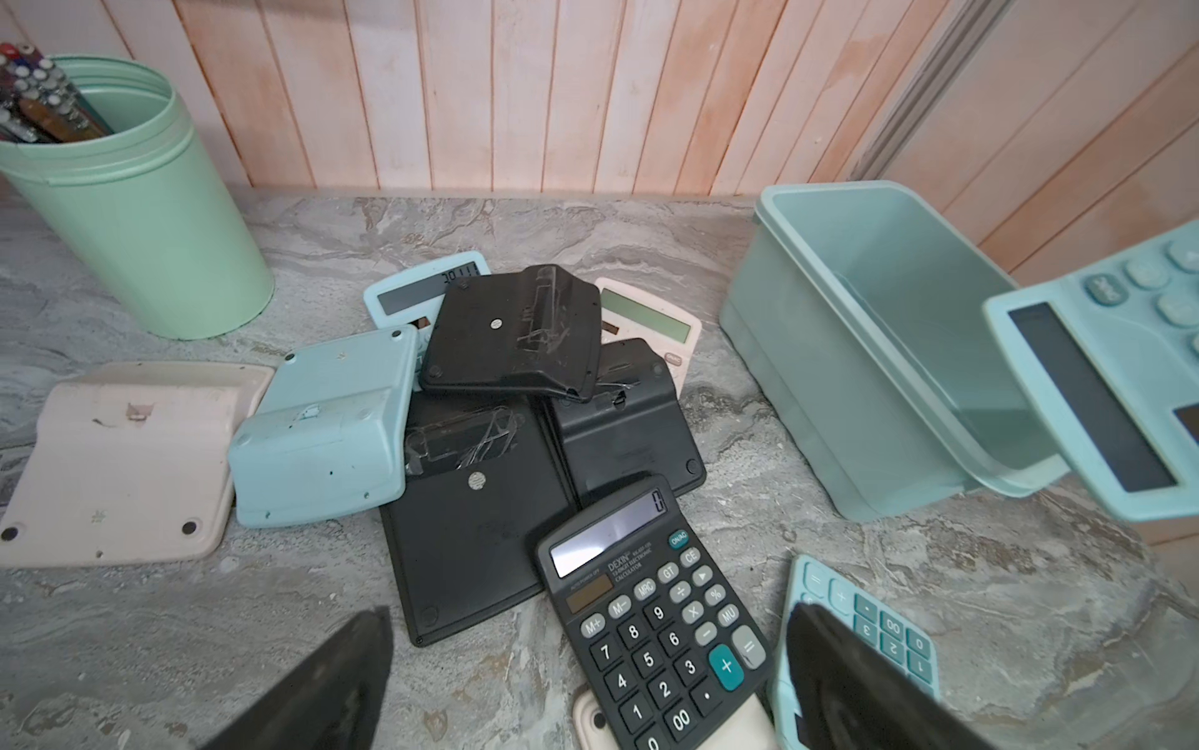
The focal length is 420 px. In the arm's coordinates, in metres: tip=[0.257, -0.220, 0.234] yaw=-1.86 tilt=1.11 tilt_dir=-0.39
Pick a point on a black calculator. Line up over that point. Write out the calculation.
Black calculator: at (664, 634)
Where the gripper would land: (524, 680)
Offset right in the image ≈ 0.086 m
Offset up in the image ≈ 0.023 m
Image right, in the arm's axes = (cos(yaw), sin(yaw)) = (cos(-1.86), sin(-1.86)) = (-0.285, -0.958)
Image up, in the arm's axes = (-sin(yaw), cos(yaw)) = (0.958, -0.285)
Move = offset right · image right + offset up · image up = 0.086 · (-0.285, -0.958) + 0.023 · (0.958, -0.285) = (-0.002, -0.089) m
Goal = tip + move = (0.257, -0.220) + (-0.002, -0.089) = (0.255, -0.309) m
Length of the move = √((-0.002)² + (-0.089)²) = 0.089 m
Lined up before the move (within 0.02 m)? 0.089 ≥ 0.02, so no
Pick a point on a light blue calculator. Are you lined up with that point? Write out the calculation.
Light blue calculator: at (1071, 350)
Where the gripper would land: (524, 680)
Offset right in the image ≈ 0.246 m
Offset up in the image ≈ 0.119 m
Image right, in the arm's axes = (cos(yaw), sin(yaw)) = (cos(-1.86), sin(-1.86)) = (-0.285, -0.958)
Image up, in the arm's axes = (-sin(yaw), cos(yaw)) = (0.958, -0.285)
Move = offset right · image right + offset up · image up = 0.246 · (-0.285, -0.958) + 0.119 · (0.958, -0.285) = (0.044, -0.270) m
Goal = tip + move = (0.257, -0.220) + (0.044, -0.270) = (0.301, -0.490) m
Length of the move = √(0.044² + (-0.270)²) = 0.274 m
Lined up (within 0.02 m)? 0.274 ≥ 0.02, so no
